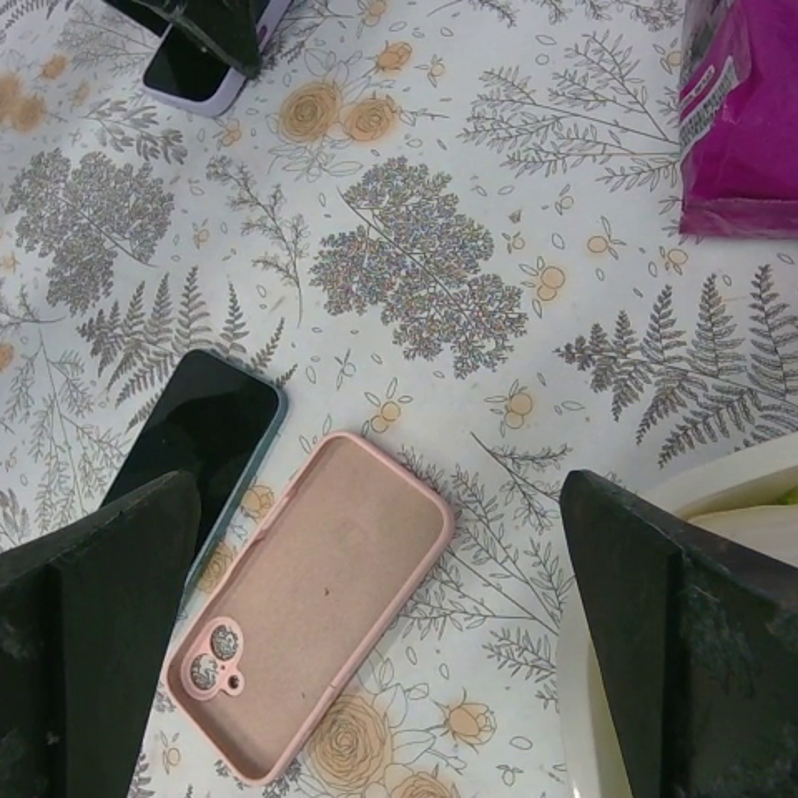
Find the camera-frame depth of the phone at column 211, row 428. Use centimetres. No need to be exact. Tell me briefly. Roughly 33 cm.
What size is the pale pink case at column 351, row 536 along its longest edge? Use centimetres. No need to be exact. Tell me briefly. Around 15 cm, longest side.
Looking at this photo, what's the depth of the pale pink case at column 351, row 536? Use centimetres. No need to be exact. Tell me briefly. Estimated at 30 cm.
